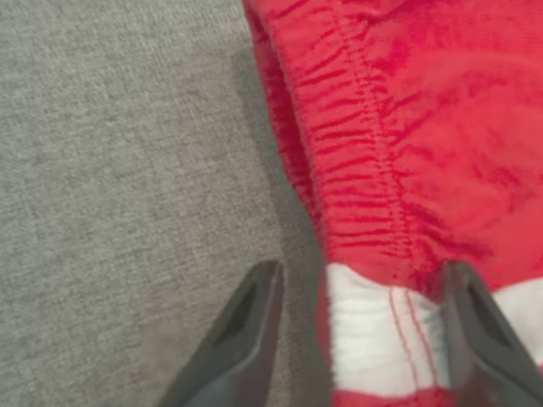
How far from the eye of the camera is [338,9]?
11.4 centimetres

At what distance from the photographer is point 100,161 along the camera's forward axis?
0.134 meters

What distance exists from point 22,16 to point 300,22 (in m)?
0.075

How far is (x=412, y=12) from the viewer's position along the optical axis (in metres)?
0.121

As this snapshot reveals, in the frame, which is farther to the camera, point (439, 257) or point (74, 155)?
point (74, 155)

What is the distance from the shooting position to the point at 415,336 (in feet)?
0.314

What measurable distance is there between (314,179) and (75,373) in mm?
67

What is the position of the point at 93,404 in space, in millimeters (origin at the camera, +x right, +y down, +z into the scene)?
(-39, 44, 115)

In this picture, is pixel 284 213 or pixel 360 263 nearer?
pixel 360 263

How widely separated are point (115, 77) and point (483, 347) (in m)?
0.112

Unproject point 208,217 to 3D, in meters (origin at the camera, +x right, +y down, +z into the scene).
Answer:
(-0.015, 0.004, 0.134)

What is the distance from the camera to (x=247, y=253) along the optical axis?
5.26 inches

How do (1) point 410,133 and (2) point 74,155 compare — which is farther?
(2) point 74,155

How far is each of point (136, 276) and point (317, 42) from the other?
0.067 metres

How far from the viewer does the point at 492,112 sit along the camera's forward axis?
0.378 ft

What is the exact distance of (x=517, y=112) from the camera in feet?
0.380

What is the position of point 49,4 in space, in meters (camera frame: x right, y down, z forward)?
(-0.057, -0.051, 0.146)

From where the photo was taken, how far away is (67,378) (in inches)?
4.57

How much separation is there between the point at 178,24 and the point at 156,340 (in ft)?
0.283

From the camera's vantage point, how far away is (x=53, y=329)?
11.9cm

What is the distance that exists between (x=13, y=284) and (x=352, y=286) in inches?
2.95
